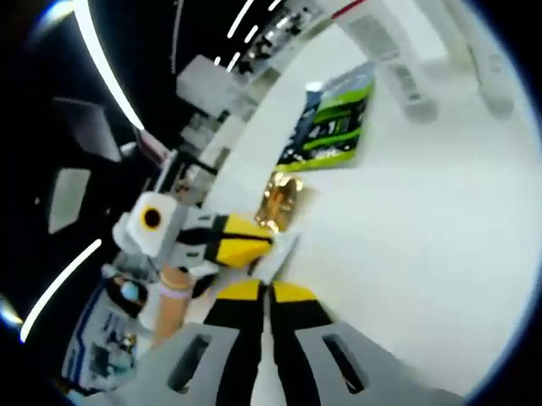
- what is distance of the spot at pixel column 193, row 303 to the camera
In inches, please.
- about 10.2in
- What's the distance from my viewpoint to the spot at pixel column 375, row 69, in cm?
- about 12.9cm
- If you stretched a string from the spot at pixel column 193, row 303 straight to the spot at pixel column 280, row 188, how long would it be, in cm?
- about 25.2cm
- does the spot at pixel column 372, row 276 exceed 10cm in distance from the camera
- no
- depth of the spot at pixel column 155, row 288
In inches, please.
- about 33.5in
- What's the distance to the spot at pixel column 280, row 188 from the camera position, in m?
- about 0.173m
